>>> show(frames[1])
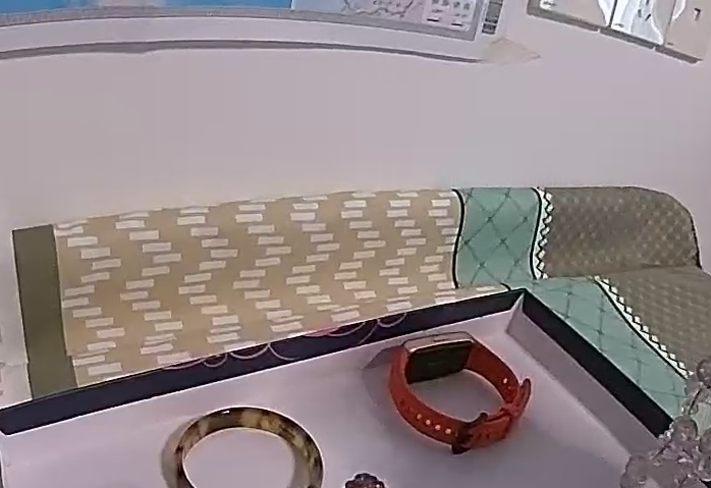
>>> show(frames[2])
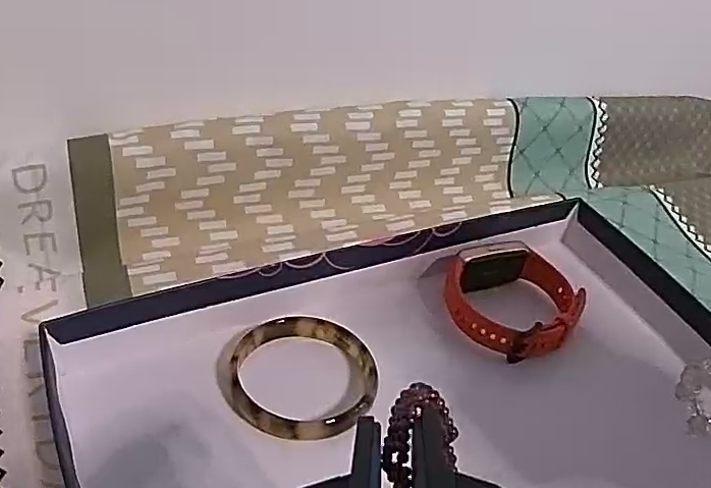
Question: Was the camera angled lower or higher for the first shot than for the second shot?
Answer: higher

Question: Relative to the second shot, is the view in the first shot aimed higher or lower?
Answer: higher

